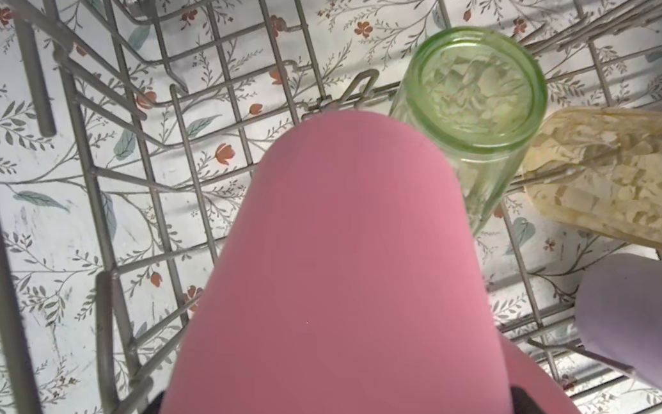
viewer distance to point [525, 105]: 17.6 centimeters
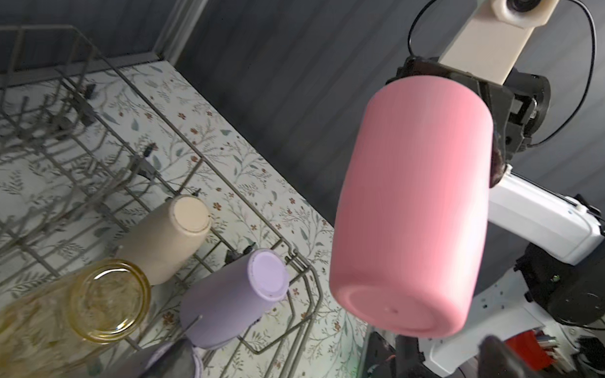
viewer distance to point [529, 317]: 40.5 centimeters
